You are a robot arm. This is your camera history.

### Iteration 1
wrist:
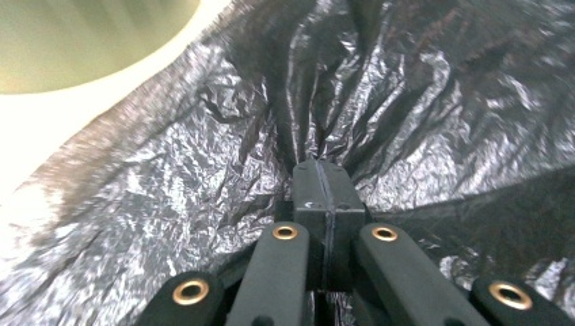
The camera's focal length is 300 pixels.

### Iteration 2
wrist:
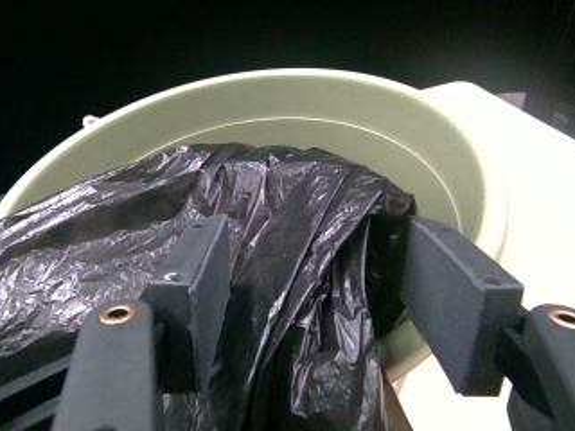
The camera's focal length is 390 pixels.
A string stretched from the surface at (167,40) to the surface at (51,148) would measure 50 cm.
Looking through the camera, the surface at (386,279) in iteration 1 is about 6 cm away.
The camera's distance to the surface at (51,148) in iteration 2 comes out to 119 cm.
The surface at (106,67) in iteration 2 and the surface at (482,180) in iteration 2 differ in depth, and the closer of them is the surface at (482,180) in iteration 2.
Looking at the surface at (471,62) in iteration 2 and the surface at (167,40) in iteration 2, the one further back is the surface at (471,62) in iteration 2.
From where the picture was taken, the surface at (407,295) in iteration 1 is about 6 cm away.
